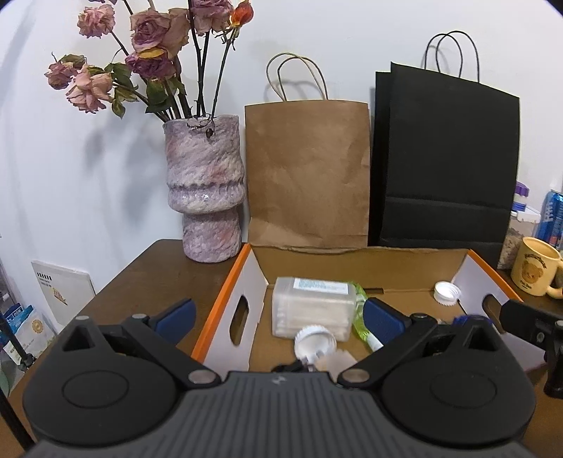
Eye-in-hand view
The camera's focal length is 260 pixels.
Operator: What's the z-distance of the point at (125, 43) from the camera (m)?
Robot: 0.389 metres.
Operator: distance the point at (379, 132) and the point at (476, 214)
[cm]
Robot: 21.2 centimetres.
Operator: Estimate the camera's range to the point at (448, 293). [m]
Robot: 0.313 metres.
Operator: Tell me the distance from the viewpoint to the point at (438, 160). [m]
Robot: 0.326 metres.
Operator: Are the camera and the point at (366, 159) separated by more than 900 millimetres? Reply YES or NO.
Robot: NO.
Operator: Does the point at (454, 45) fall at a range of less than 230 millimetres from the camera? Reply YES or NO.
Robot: NO.
